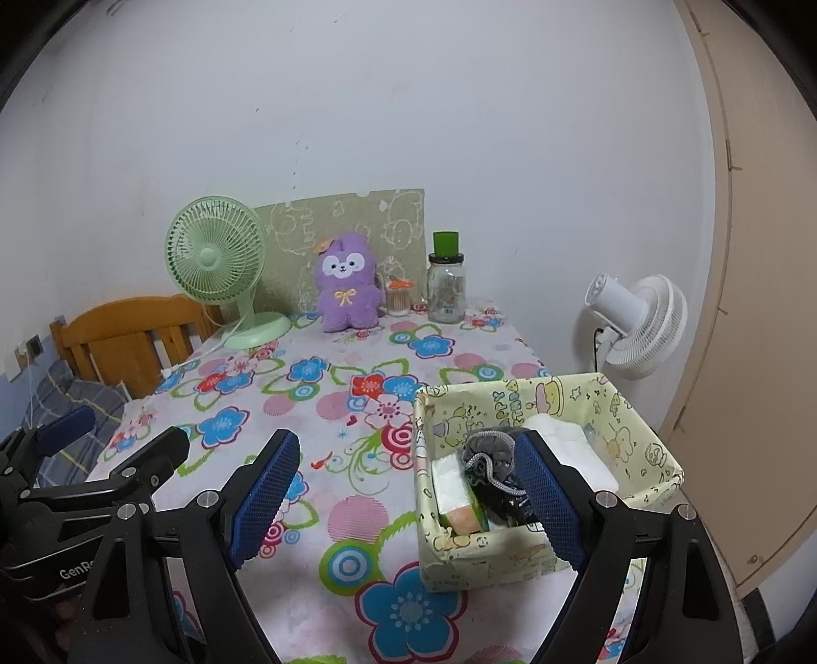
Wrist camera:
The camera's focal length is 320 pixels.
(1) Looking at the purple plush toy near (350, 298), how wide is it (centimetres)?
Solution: Somewhere near 12 centimetres.
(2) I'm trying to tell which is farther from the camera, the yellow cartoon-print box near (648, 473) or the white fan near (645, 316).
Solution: Looks like the white fan.
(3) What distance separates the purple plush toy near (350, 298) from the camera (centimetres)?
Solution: I'd say 62 centimetres.
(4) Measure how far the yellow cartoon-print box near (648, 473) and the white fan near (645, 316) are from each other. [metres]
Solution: About 0.59 metres.
